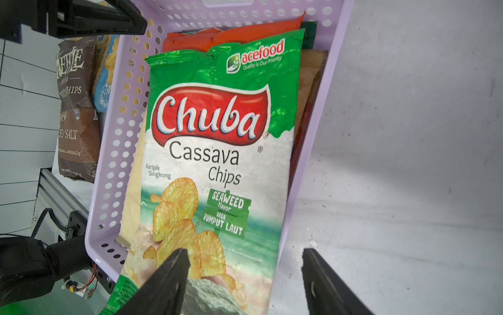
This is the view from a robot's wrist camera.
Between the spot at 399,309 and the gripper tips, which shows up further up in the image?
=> The gripper tips.
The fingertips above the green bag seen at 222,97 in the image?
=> No.
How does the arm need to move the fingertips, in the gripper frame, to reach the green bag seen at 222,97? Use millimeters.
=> Left by 24 millimetres, up by 59 millimetres and forward by 118 millimetres.
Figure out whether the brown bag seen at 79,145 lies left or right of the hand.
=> Left.
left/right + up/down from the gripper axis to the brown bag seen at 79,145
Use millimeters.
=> Left by 335 millimetres and down by 49 millimetres.
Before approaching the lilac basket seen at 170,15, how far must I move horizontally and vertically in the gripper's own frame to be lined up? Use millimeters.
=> Left by 106 millimetres and up by 143 millimetres.
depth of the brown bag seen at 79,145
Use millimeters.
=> 353 millimetres.
